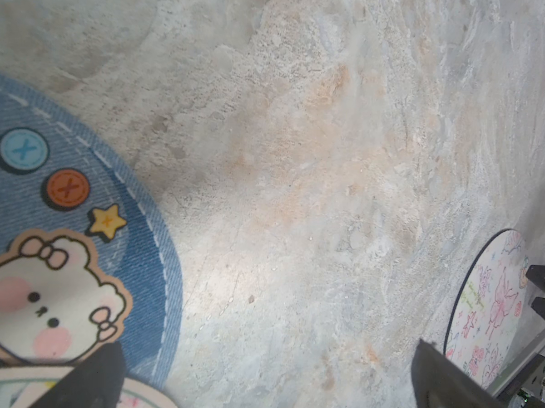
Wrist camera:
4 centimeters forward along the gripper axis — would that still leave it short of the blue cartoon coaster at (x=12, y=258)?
No
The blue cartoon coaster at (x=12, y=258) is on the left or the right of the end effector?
Left
